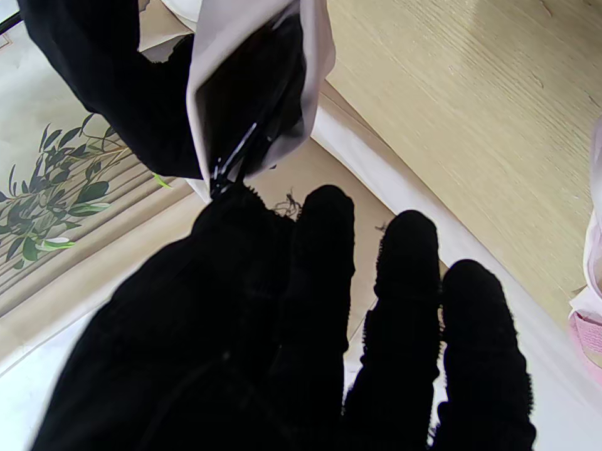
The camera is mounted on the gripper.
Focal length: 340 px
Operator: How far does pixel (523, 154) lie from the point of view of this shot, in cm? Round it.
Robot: I'd say 33cm.
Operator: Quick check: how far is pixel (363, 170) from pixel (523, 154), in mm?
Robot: I'd say 252mm.
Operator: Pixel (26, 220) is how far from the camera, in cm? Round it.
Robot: 54cm, roughly.
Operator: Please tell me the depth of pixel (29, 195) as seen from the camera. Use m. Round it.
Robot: That's 0.56m.
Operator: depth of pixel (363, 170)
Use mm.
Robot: Maybe 551mm.
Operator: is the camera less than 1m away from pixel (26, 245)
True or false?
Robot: true
